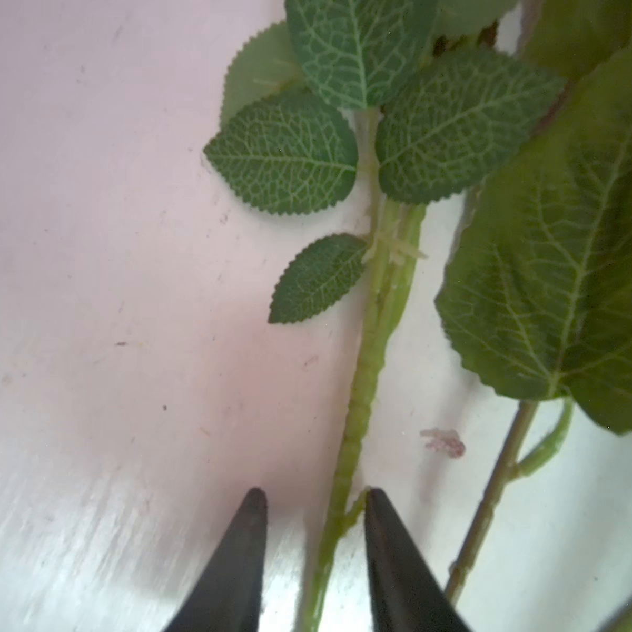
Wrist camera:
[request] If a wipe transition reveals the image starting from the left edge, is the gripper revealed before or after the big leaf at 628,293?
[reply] before
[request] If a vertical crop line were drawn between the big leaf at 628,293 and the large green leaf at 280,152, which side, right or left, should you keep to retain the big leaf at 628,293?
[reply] right
